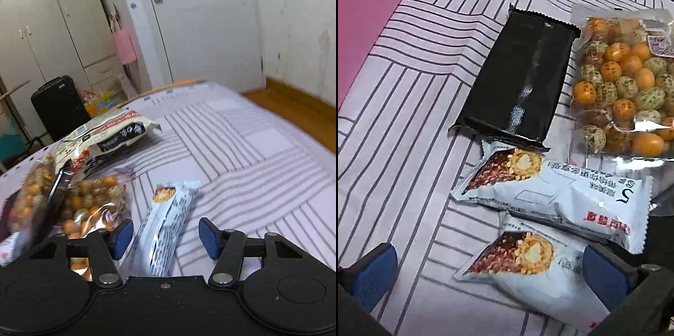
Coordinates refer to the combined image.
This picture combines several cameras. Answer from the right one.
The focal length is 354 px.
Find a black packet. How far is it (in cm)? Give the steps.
Location: (521, 78)
Endpoints: (480, 68), (561, 90)
Size in the image = √((561 - 480)² + (90 - 68)²) = 84 px
Real size ≈ 5.4 cm
Depth = focal length × real size / size in the image = 354 × 5.4 / 84 = 22.8 cm
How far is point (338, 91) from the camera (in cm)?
19.0
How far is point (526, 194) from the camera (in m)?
0.173
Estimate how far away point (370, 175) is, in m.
0.187
